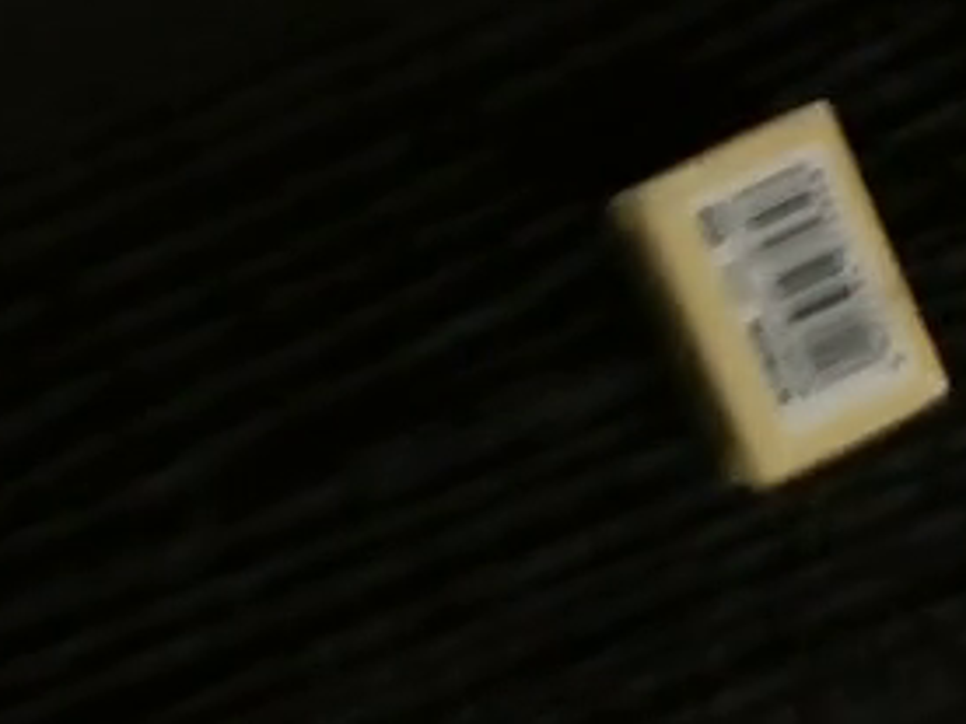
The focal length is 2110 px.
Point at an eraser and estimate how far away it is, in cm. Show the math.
Pixel: (782, 292)
Endpoints: (718, 148), (848, 449)
Span in pixels = √((848 − 718)² + (449 − 148)²) = 328 px
Real span ≈ 3.2 cm
Depth = focal length × real span / span in pixels = 2110 × 3.2 / 328 = 20.6 cm
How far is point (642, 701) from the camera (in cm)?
20.7
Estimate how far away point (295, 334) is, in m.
0.202
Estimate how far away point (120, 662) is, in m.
0.199
